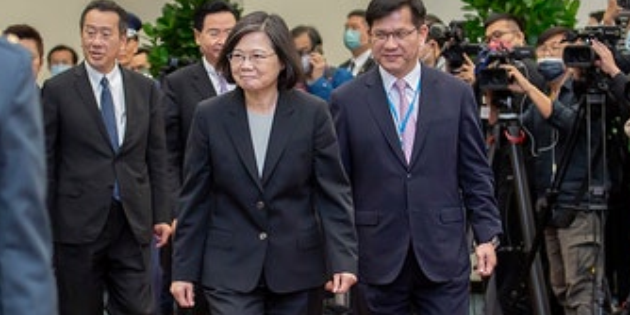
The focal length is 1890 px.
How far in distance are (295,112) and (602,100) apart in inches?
83.7

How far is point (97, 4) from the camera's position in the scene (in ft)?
29.6

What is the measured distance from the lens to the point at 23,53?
3.85 metres

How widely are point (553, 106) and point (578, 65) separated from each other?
1.23m

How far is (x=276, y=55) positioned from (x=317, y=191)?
556 millimetres

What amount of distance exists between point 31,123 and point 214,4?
6475mm

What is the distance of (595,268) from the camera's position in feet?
32.4

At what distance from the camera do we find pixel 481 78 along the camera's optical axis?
916cm

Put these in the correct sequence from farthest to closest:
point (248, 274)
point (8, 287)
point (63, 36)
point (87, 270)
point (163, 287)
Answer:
point (63, 36), point (163, 287), point (87, 270), point (248, 274), point (8, 287)

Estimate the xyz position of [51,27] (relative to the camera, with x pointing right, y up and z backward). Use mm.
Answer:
(-2485, 1229, -17785)

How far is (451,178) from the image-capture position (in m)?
7.68

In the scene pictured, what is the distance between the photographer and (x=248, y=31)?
7299mm

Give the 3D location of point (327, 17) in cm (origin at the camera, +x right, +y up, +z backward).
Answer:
(11, 122, -1658)

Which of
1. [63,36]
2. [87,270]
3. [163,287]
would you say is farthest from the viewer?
[63,36]

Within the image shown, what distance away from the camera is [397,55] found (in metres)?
7.69

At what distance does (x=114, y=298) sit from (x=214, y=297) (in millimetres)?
1794

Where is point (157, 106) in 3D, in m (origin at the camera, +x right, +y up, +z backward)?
(-0.76, 0.25, -9.12)

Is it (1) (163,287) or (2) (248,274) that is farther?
(1) (163,287)

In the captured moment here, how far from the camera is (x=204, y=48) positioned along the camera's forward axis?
9954 mm

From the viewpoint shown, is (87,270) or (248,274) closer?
(248,274)

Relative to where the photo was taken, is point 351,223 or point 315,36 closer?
point 351,223

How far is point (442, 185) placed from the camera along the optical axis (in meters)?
7.62

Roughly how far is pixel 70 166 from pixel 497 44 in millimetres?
2265
